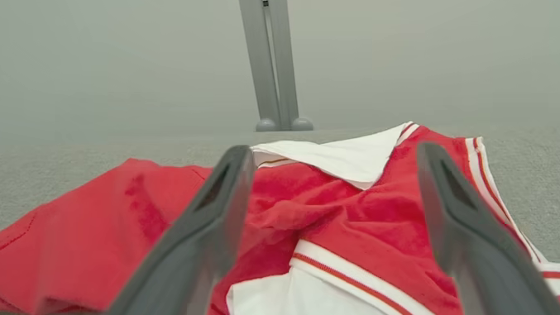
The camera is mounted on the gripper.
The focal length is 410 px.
Query: From the viewpoint of this shot, is point 393,118 under 100 cm away? Answer yes or no.
Result: yes
Query: does point 450,42 exceed 40 cm in distance from the camera
Answer yes or no.
Result: yes
Query: Estimate how far from the lens point 492,303 is. No need to be exact. Use a full sentence.
Result: Relative to the camera, point 492,303 sits at a depth of 7 cm.
Query: point 438,297 or point 413,97 nearer to camera
Use a full sentence.
Result: Between point 438,297 and point 413,97, the one more in the foreground is point 438,297.
Query: Tell me the distance from the viewpoint to point 345,247. No need to be exact. Use a full sentence.
Result: From where the picture was taken, point 345,247 is about 24 cm away.
